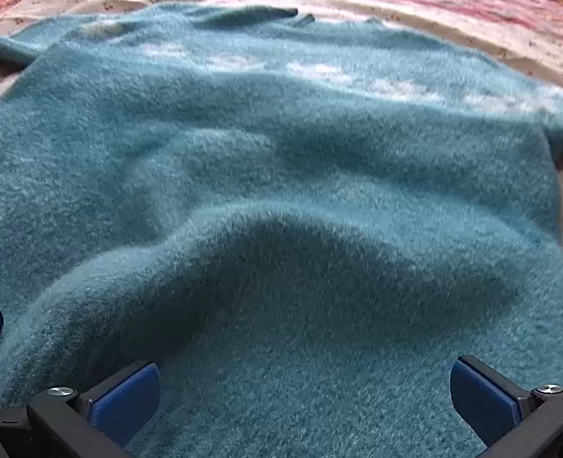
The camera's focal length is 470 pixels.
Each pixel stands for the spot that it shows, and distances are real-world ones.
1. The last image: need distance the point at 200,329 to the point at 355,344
Approximately 6.3 cm.
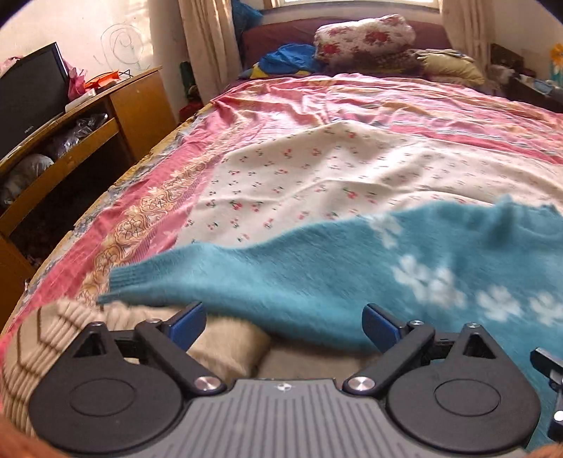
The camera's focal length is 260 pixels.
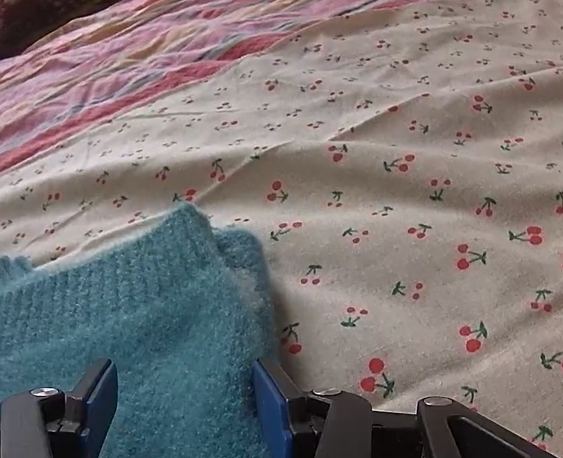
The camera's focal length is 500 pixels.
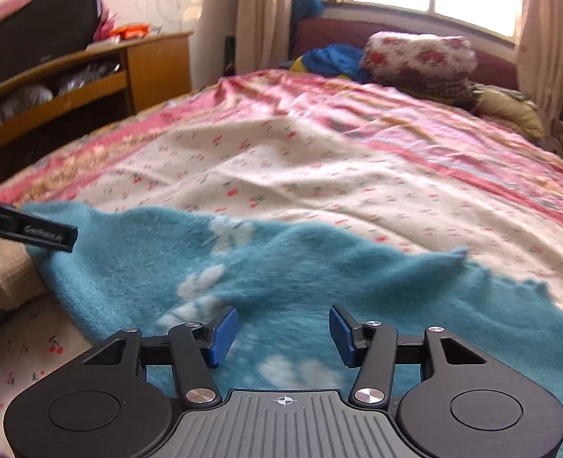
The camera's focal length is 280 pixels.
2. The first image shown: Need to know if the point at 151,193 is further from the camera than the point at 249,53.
no
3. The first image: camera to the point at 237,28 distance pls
It's about 46.7 cm away.
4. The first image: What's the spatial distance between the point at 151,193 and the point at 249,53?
About 22.0 cm apart.
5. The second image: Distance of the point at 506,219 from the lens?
About 23.4 cm from the camera.
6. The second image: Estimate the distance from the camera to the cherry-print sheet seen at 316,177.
Looks like 34.0 cm.
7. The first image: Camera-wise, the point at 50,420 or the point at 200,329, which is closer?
The point at 50,420 is the nearer one.
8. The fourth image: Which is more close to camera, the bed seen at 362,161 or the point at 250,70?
The bed seen at 362,161, I think.
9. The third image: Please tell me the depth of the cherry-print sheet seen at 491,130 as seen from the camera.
About 30.2 cm from the camera.
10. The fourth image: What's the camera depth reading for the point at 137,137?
Depth: 47.9 cm.
